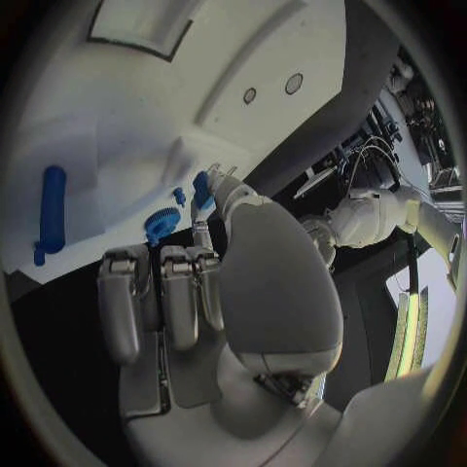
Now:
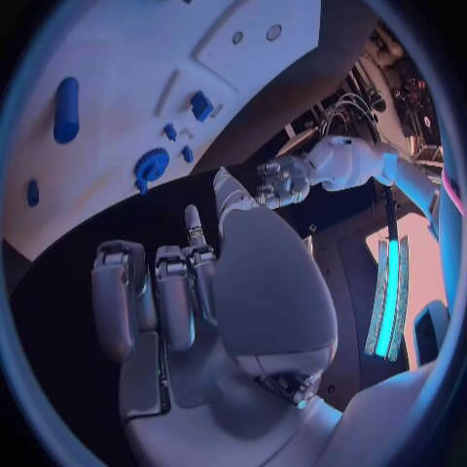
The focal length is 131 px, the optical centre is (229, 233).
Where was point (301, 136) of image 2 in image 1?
[319, 176]
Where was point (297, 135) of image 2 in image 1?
[316, 175]
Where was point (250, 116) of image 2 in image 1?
[268, 169]
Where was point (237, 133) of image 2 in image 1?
[255, 185]
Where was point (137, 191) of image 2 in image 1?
[148, 241]
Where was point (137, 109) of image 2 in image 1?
[140, 178]
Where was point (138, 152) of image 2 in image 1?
[147, 212]
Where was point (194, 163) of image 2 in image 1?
[208, 215]
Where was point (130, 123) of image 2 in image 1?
[135, 190]
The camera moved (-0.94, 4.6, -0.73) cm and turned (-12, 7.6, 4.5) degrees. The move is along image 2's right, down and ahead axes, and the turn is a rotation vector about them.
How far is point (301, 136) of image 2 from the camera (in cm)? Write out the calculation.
Same point in image 1: (319, 176)
Lens distortion: too large to triangulate
Depth ≈ 121.6 cm
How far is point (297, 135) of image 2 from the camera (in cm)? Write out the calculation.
Same point in image 1: (316, 175)
Lens distortion: too large to triangulate
Depth ≈ 123.8 cm
